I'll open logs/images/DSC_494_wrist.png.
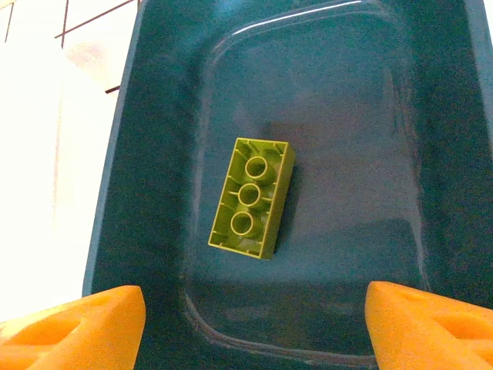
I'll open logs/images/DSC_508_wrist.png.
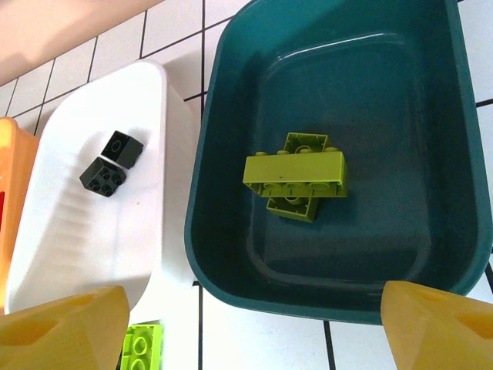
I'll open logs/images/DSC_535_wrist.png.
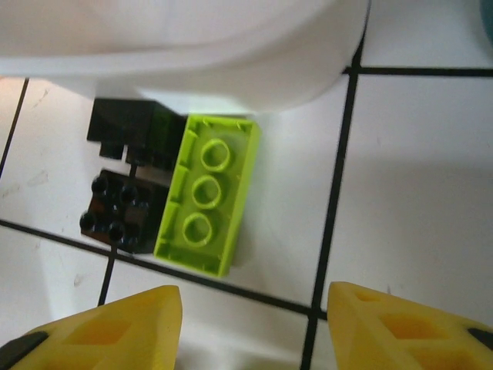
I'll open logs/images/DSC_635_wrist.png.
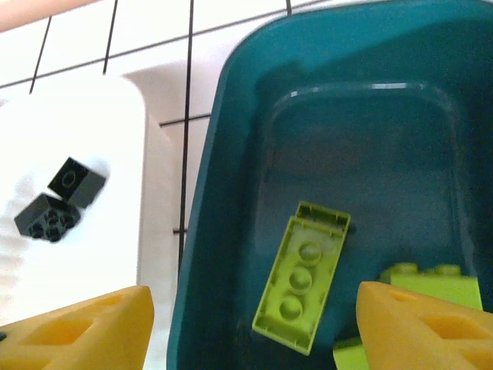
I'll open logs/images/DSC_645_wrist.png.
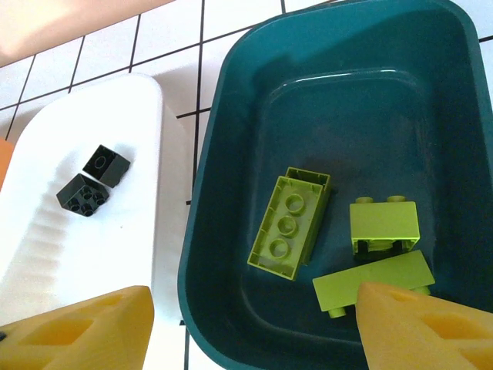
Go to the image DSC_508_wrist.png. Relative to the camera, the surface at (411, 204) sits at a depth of 0.204 m.
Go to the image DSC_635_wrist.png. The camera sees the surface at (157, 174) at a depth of 0.207 m.
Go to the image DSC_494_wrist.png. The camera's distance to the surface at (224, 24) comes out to 0.217 m.
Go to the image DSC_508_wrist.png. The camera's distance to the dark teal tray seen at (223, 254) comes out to 0.218 m.
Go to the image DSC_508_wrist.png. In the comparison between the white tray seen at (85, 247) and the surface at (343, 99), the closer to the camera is the surface at (343, 99).
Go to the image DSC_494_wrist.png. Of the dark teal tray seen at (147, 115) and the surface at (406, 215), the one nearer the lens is the surface at (406, 215).
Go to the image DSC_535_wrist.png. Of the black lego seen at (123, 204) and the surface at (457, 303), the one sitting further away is the black lego seen at (123, 204).
